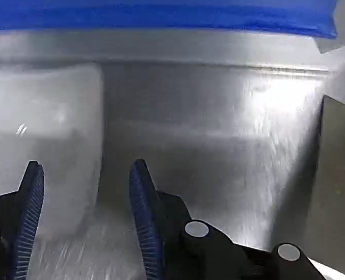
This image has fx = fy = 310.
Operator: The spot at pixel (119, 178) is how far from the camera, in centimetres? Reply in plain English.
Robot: Along the camera's viewing axis, the spot at pixel (119, 178) is 18.4cm out.
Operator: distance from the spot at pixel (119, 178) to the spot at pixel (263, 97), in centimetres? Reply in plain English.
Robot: A string stretched from the spot at pixel (119, 178) to the spot at pixel (263, 97) would measure 9.7cm.
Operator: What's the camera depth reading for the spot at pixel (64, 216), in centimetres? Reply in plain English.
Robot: The depth of the spot at pixel (64, 216) is 18.3cm.
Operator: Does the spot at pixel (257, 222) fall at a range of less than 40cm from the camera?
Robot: Yes
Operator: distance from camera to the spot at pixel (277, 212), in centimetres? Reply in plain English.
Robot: Relative to the camera, the spot at pixel (277, 212) sits at a depth of 17.3cm.
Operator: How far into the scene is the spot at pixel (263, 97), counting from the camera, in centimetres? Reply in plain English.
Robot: In camera coordinates, the spot at pixel (263, 97) has a depth of 18.2cm.
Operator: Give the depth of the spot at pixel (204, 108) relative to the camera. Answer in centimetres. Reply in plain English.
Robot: The estimated depth of the spot at pixel (204, 108) from the camera is 18.5cm.
